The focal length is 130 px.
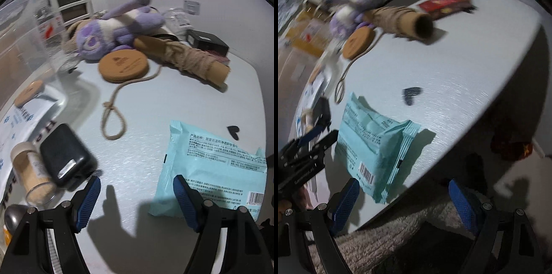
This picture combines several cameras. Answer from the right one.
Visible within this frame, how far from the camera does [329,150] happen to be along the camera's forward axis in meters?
0.233

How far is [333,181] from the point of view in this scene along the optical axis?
217 mm

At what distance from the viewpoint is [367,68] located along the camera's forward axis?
0.207 m

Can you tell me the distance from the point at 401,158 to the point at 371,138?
3.5 cm

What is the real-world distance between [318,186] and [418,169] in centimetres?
29.0

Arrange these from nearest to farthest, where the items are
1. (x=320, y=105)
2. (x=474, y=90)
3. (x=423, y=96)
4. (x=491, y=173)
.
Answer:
1. (x=474, y=90)
2. (x=423, y=96)
3. (x=320, y=105)
4. (x=491, y=173)

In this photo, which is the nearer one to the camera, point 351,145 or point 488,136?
point 351,145

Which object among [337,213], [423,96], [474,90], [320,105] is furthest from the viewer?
[320,105]

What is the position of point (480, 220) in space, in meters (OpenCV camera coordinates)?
(0.042, 0.051, 0.061)

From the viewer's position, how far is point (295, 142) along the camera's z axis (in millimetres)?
163

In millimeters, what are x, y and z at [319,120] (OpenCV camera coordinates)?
(-214, -41, 234)

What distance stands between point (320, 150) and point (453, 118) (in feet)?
0.569

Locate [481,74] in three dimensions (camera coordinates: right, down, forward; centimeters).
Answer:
(7.4, -7.0, 12.0)

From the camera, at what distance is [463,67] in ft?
0.426

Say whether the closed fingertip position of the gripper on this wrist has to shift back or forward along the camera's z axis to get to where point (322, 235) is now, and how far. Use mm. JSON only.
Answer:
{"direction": "back", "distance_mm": 89}

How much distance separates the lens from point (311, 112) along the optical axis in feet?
0.858

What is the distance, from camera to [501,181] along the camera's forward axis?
634mm

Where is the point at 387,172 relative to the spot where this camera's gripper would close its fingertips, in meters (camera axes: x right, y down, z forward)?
(-0.020, -0.009, 0.001)

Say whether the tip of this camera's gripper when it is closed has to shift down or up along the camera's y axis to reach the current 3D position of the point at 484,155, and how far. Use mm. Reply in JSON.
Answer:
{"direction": "down", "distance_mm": 61}

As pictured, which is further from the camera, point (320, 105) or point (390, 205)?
point (320, 105)

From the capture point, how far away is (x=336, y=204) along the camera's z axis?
6.2cm

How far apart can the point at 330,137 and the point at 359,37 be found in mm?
235

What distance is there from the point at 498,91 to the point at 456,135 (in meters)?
0.068

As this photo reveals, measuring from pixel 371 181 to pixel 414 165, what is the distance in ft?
0.165

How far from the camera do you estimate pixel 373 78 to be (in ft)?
0.635

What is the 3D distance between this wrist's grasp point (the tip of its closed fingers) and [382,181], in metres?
0.026
